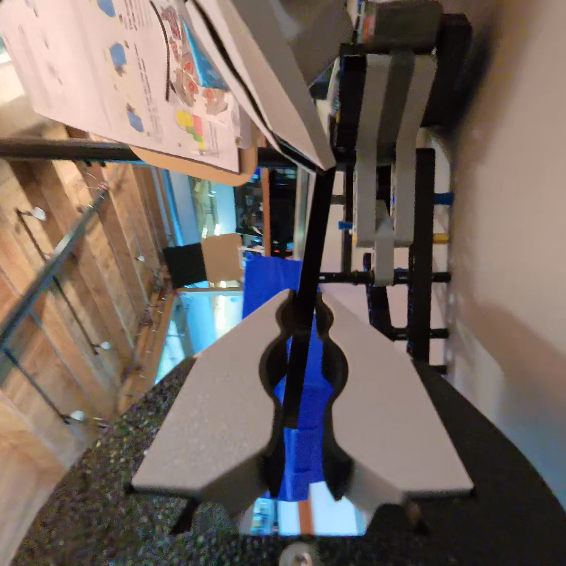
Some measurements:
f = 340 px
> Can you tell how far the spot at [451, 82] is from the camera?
I'd say 13.1 cm.
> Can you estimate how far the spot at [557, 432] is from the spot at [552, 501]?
Estimated: 3.8 cm.
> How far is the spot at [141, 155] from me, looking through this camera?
That's 61.0 cm.
